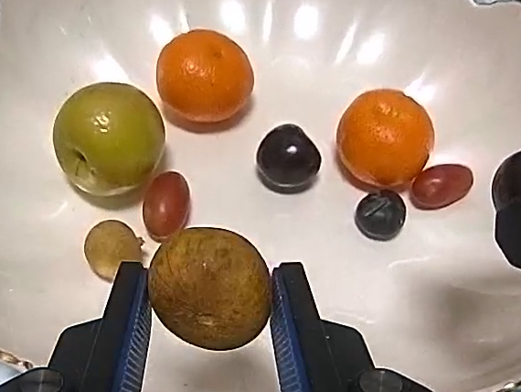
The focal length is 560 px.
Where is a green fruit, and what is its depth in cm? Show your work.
Pixel: (106, 126)
Edge pixels: (108, 82), (108, 195)
Apparent span = 195 - 82 = 113 px
Physical span ≈ 4.6 cm
Depth = focal length * physical span / apparent span = 560 * 4.6 / 113 = 22.8 cm
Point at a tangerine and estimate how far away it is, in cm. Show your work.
Pixel: (386, 130)
Edge pixels: (369, 184), (400, 91)
Apparent span = sqrt((400 - 369)^2 + (184 - 91)^2) = 98 px
Physical span ≈ 4.3 cm
Depth = focal length * physical span / apparent span = 560 * 4.3 / 98 = 24.6 cm
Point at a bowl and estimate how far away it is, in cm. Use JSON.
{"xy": [330, 18], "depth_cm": 30.0}
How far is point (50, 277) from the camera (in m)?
0.21
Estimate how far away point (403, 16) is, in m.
0.28
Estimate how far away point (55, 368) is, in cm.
8.6
